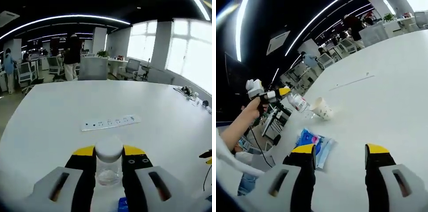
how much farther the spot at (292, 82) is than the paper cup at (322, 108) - 505.3cm
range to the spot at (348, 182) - 15.5cm
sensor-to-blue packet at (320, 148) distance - 28.7cm
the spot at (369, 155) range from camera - 7.2cm
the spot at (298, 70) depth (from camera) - 519.5cm
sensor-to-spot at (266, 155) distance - 71.6cm
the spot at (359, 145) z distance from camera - 20.5cm
